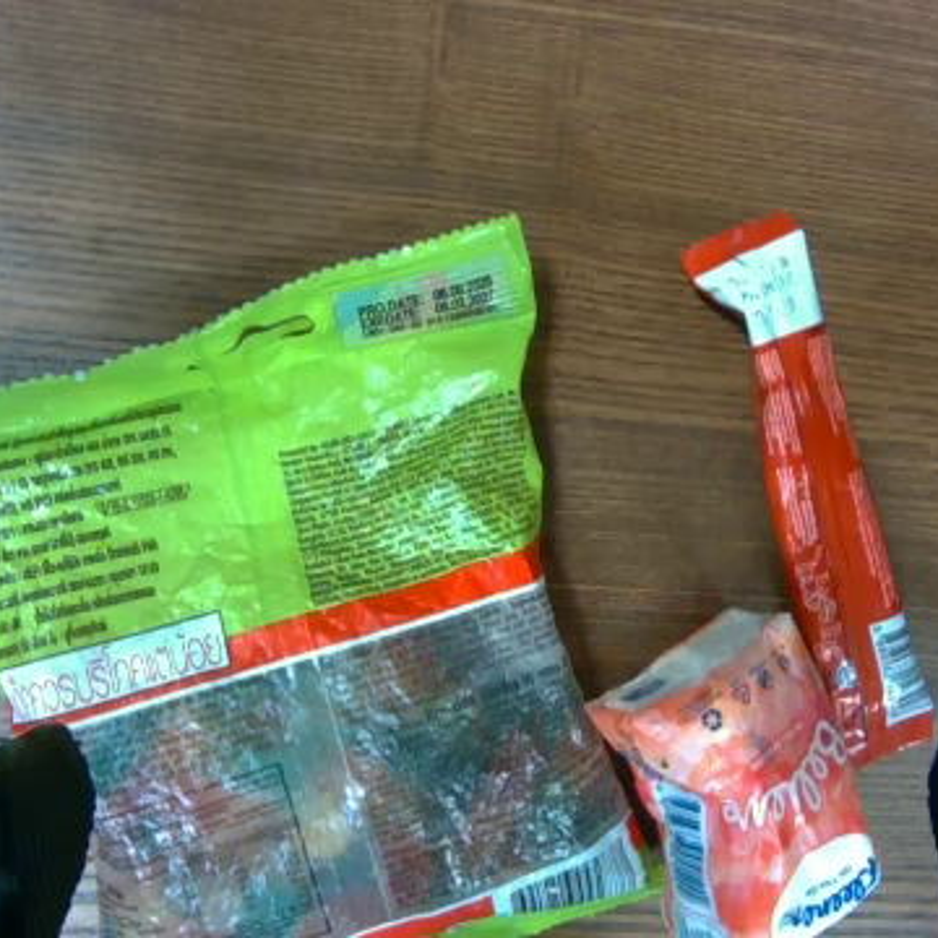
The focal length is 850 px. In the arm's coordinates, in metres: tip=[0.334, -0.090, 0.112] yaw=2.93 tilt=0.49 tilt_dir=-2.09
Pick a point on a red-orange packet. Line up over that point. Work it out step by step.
Red-orange packet: pixel (749, 264)
Going straight down, the gripper lands at: (442, 625)
Offset right in the image ≈ 0.079 m
Offset up in the image ≈ 0.089 m
Image right, in the arm's axes = (cos(yaw), sin(yaw)) = (cos(2.93), sin(2.93)) = (-0.978, 0.210)
Image up, in the arm's axes = (-sin(yaw), cos(yaw)) = (-0.210, -0.978)
Move = offset right × image right + offset up × image up = 0.079 × (-0.978, 0.210) + 0.089 × (-0.210, -0.978) = (-0.096, -0.070) m
New position = tip + move = (0.334, -0.090) + (-0.096, -0.070) = (0.238, -0.160) m
Distance to move = √((-0.096)² + (-0.070)²) = 0.119 m
Lined up before moving (within 0.02 m)? 0.119 ≥ 0.02, so no
